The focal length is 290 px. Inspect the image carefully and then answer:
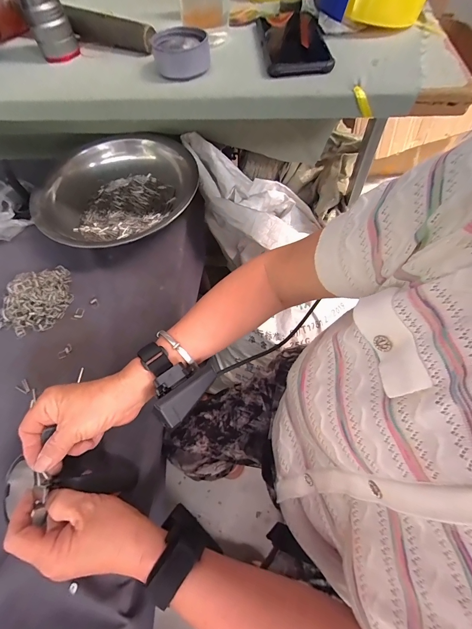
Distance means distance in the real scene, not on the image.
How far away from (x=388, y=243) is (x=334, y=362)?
111mm

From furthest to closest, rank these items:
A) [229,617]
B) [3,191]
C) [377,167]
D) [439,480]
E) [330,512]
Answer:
[377,167] → [3,191] → [330,512] → [229,617] → [439,480]

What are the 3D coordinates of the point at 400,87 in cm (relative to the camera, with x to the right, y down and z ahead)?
(18.2, -25.0, 32.5)

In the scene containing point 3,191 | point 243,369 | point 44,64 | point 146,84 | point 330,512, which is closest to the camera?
point 330,512

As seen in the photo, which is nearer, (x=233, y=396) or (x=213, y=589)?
(x=213, y=589)

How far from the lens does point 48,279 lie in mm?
419

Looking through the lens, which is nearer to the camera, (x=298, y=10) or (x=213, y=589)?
(x=213, y=589)

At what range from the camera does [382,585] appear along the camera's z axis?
0.664ft

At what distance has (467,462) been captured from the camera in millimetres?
156

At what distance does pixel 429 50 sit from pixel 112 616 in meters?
0.712

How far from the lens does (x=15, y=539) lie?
0.820 feet

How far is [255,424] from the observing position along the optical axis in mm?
438

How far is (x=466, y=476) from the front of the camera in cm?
15.6

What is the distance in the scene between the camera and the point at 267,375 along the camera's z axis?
0.480 m

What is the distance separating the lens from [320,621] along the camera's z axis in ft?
0.765

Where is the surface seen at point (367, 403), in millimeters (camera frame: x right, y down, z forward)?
(95, 65, 213)

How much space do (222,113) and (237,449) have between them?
44.3 centimetres

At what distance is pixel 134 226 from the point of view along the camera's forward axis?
48.7 centimetres

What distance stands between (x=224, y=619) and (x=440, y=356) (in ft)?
0.841

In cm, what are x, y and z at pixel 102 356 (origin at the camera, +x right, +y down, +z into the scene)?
(-17.9, 5.7, 39.6)

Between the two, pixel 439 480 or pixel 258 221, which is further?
pixel 258 221

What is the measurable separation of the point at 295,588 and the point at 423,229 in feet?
1.016

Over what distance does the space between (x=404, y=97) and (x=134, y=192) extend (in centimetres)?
42.1
